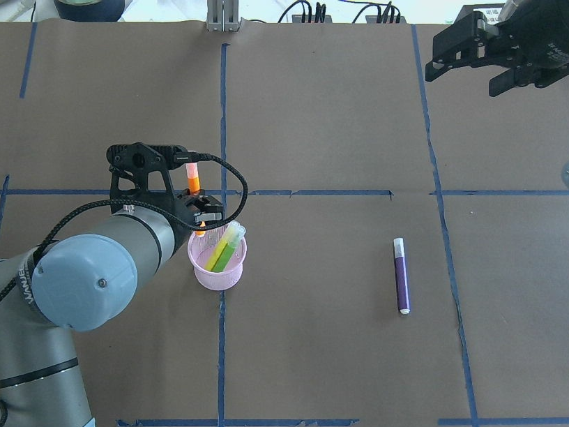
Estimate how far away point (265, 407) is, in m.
0.766
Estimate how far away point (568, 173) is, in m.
0.415
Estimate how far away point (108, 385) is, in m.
0.774
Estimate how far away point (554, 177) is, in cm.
91.4
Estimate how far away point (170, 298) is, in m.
0.826
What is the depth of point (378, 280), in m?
0.842
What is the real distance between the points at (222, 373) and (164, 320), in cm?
12.9
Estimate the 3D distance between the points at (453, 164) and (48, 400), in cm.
81.4
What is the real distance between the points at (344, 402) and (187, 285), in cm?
31.7
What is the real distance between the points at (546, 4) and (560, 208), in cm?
57.8
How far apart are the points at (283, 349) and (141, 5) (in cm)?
87.5
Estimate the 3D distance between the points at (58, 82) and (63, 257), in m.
0.714
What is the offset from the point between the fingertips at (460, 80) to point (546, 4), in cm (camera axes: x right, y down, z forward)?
0.4, -1.3, -15.5
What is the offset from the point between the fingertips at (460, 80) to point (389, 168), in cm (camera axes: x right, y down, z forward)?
2.0, 5.0, 33.3
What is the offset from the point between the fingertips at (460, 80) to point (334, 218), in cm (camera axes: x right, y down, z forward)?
-9.1, 14.7, 29.7
